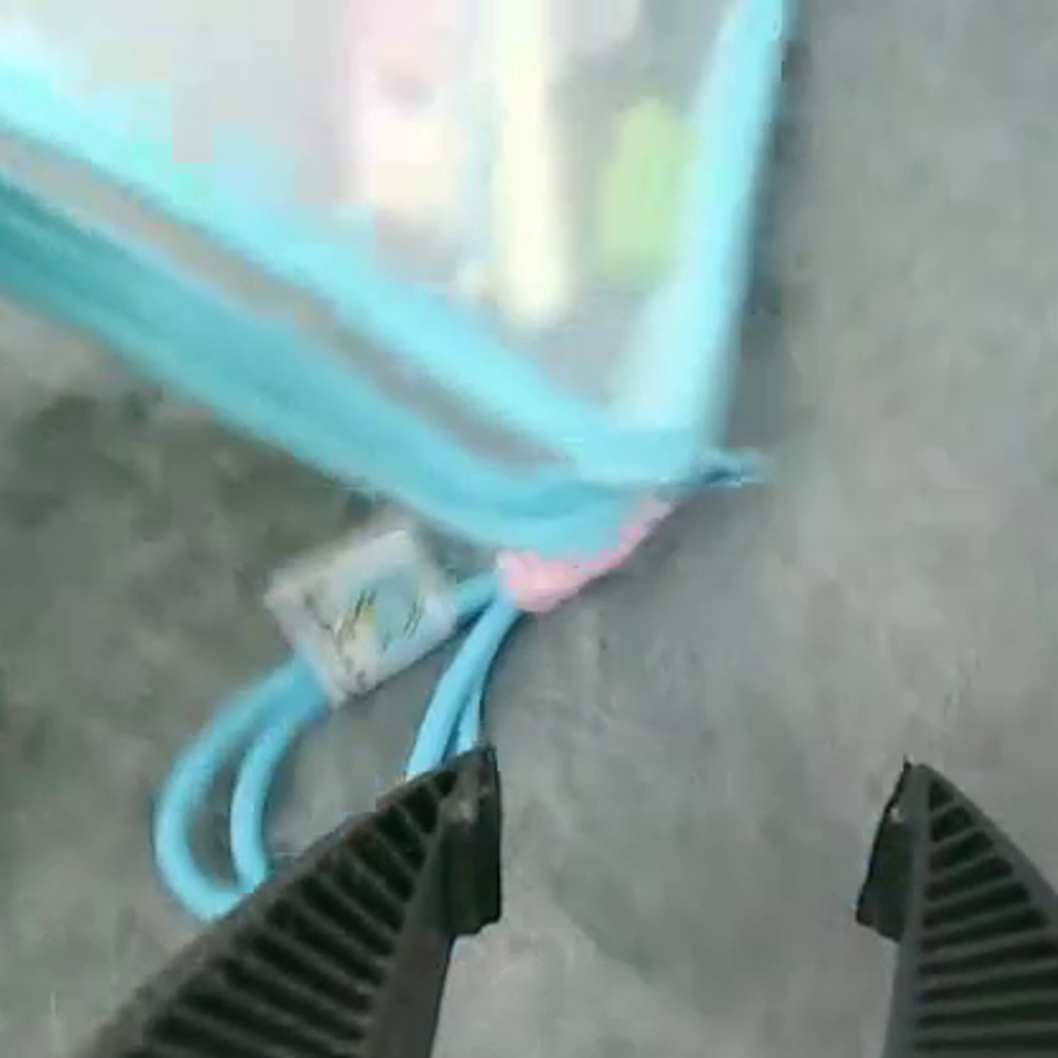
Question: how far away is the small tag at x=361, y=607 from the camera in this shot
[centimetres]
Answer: 23.1

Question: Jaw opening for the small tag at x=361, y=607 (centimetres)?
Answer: 3.2

